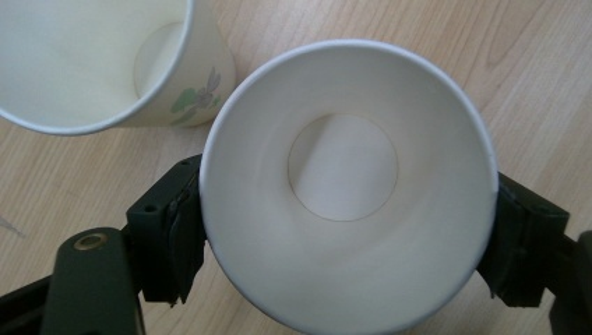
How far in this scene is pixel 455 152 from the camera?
8.3 centimetres

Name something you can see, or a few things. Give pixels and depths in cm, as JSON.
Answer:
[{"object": "paper cup", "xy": [349, 182], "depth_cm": 13.6}]

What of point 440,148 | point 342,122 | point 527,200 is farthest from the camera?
point 342,122

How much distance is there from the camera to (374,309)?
7.9 cm

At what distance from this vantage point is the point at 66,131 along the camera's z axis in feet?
0.259

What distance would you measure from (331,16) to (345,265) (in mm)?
121

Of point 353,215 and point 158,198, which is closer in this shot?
point 158,198

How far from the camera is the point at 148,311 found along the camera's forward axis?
0.163 metres

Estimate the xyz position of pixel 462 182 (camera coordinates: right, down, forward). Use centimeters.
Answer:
(4.5, 0.4, 8.2)

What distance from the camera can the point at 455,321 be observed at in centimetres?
15.2

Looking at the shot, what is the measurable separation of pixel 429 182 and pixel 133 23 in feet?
0.483

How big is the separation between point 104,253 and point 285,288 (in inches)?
1.80

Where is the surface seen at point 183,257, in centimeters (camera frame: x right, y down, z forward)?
(-2.6, 2.1, 7.1)

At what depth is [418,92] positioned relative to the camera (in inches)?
3.27

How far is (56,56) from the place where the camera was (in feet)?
0.357

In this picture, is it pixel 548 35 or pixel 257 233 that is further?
pixel 548 35

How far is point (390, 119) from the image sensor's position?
110 millimetres

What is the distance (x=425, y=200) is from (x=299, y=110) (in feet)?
0.171
